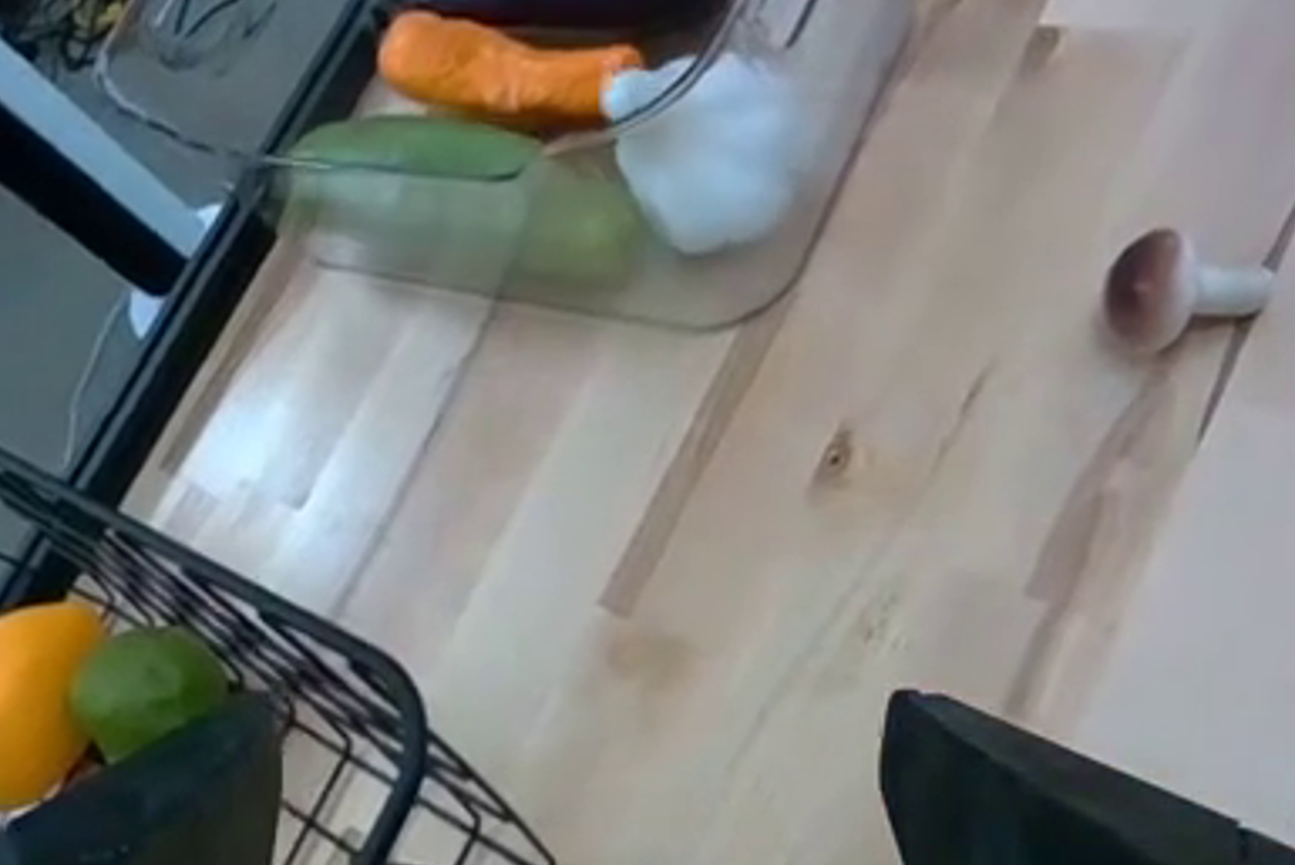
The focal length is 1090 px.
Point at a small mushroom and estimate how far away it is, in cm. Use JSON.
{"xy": [1168, 294], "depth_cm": 26.4}
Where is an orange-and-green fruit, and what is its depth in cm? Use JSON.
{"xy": [1, 742], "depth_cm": 37.3}
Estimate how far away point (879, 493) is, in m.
0.303
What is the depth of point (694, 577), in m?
0.321
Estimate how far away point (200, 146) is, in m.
0.429
